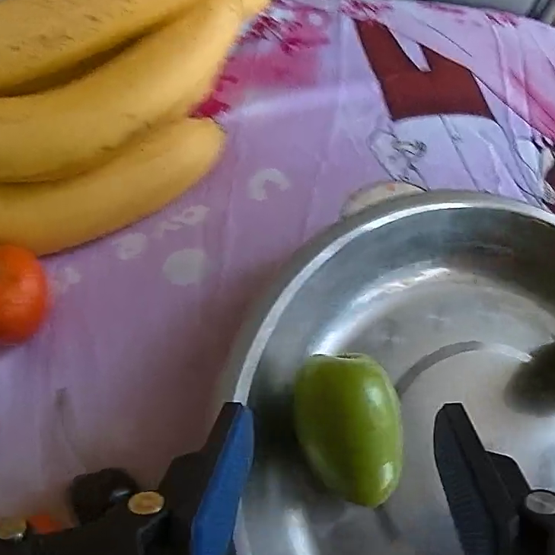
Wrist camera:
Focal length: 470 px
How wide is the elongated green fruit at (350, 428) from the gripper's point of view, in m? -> 0.036 meters
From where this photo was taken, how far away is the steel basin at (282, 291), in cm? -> 16.6 centimeters
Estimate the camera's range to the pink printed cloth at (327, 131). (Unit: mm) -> 247 millimeters
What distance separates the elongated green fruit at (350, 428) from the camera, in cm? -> 14.6 centimeters
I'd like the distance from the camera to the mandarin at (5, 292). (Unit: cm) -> 14.5 centimeters
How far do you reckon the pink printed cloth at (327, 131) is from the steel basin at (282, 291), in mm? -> 122 millimeters
